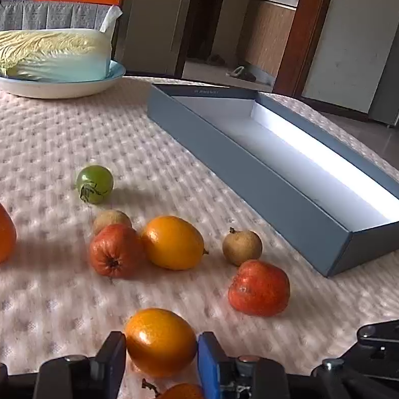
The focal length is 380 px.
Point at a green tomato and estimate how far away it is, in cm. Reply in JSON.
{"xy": [93, 182], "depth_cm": 26.6}
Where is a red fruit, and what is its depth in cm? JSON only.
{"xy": [259, 287], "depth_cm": 20.4}
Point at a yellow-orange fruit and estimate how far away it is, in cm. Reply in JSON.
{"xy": [174, 242], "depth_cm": 22.3}
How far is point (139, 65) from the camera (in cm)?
210.0
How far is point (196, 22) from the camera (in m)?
3.062
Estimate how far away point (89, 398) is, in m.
0.106
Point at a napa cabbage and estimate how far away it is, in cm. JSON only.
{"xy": [47, 57], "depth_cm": 43.4}
